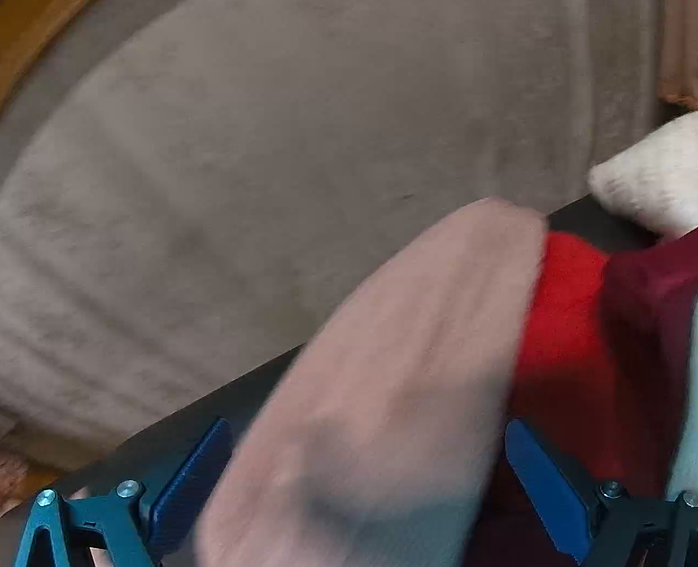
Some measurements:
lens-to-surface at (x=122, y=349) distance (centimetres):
41.8
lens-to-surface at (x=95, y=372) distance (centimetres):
43.2
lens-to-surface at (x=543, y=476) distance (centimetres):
6.9
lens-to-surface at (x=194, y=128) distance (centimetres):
27.9
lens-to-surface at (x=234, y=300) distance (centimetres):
42.4
